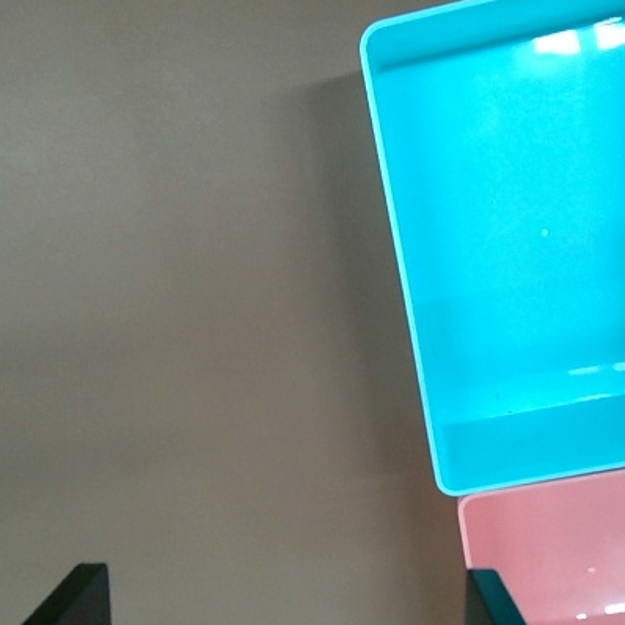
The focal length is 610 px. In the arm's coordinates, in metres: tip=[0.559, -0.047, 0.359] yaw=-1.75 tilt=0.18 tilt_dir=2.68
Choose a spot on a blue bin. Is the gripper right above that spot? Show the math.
Blue bin: pixel (578, 131)
Spot straight below the gripper: (337, 307)
Gap right in the image: about 0.187 m
Gap up in the image: about 0.139 m
Image right, in the arm's axes = (cos(yaw), sin(yaw)) = (cos(-1.75), sin(-1.75)) = (-0.178, -0.984)
Image up, in the arm's axes = (-sin(yaw), cos(yaw)) = (0.984, -0.178)
Move = gap right * image right + gap up * image up = 0.187 * (-0.178, -0.984) + 0.139 * (0.984, -0.178) = (0.103, -0.209) m
New position = tip + move = (0.559, -0.047) + (0.103, -0.209) = (0.662, -0.256) m
Length of the move = sqrt(0.103^2 + (-0.209)^2) = 0.233 m
Lined up (within 0.02 m)? 0.233 >= 0.02, so no
